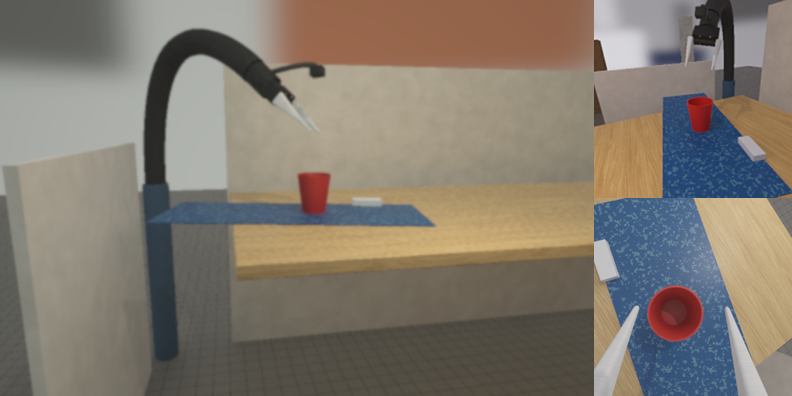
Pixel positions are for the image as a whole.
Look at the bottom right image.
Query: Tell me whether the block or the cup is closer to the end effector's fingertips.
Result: The cup.
